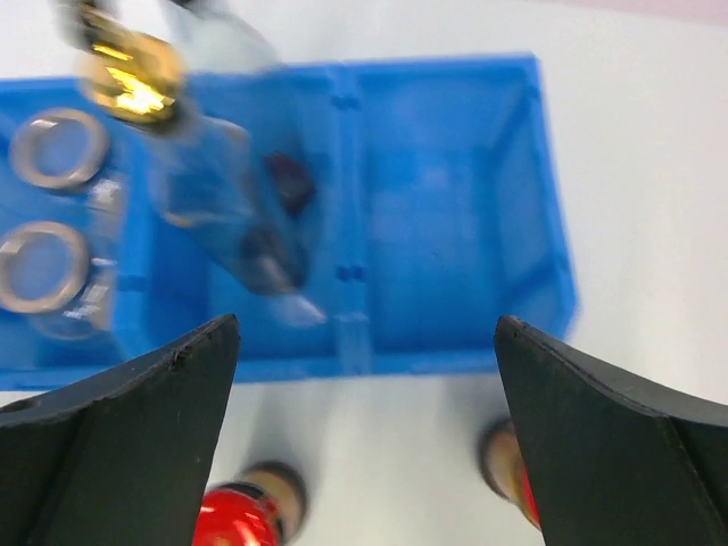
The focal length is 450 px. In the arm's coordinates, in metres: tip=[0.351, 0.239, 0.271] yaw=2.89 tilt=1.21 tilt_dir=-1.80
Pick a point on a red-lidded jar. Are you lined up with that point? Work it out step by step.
Red-lidded jar: pixel (256, 509)
Where the gripper would land, going straight down: (383, 386)
Error right in the picture: about -0.068 m
Error up in the picture: about -0.076 m
Picture right, in the arm's axes = (cos(yaw), sin(yaw)) = (cos(2.89), sin(2.89)) = (-0.969, 0.249)
Picture up, in the arm's axes = (-sin(yaw), cos(yaw)) = (-0.249, -0.969)
Move = error right * picture right + error up * picture up = -0.068 * (-0.969, 0.249) + (-0.076) * (-0.249, -0.969) = (0.085, 0.057) m
Target = tip + move = (0.351, 0.239) + (0.085, 0.057) = (0.436, 0.296) m
Distance to move = sqrt(0.085^2 + 0.057^2) = 0.102 m
Lined up (within 0.02 m)? 0.102 >= 0.02, so no
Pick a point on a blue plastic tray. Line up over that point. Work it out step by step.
Blue plastic tray: pixel (438, 241)
Where the gripper would land, going straight down: (383, 386)
Error right in the picture: about 0.054 m
Error up in the picture: about 0.132 m
Picture right, in the arm's axes = (cos(yaw), sin(yaw)) = (cos(2.89), sin(2.89)) = (-0.969, 0.249)
Picture up, in the arm's axes = (-sin(yaw), cos(yaw)) = (-0.249, -0.969)
Move = error right * picture right + error up * picture up = 0.054 * (-0.969, 0.249) + 0.132 * (-0.249, -0.969) = (-0.085, -0.114) m
Target = tip + move = (0.351, 0.239) + (-0.085, -0.114) = (0.266, 0.125) m
Distance to move = sqrt((-0.085)^2 + (-0.114)^2) = 0.142 m
Lined up before moving (within 0.02 m)? 0.142 >= 0.02, so no
